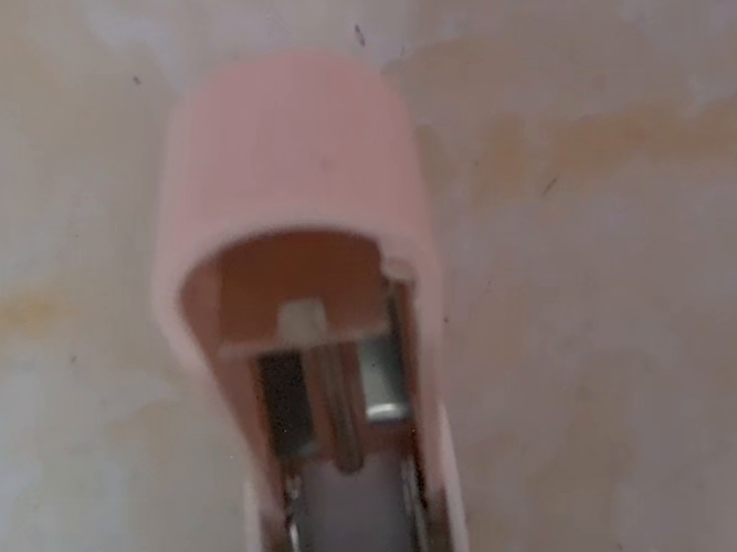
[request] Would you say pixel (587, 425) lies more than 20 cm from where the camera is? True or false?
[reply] False
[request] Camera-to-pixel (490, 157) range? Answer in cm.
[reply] About 11.7 cm
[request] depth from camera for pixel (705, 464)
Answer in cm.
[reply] About 11.8 cm
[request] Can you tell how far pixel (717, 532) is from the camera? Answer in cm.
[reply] About 11.9 cm
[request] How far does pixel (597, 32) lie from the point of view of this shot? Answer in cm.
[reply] About 11.7 cm
